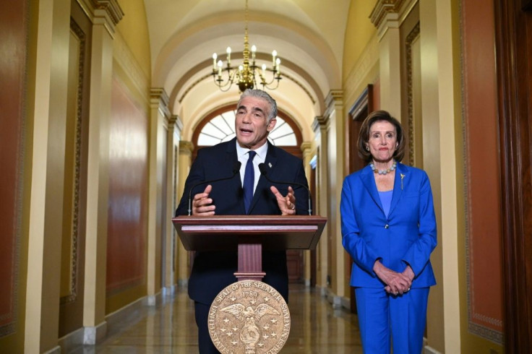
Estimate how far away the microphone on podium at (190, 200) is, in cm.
236.1
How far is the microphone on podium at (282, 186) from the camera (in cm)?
239.8
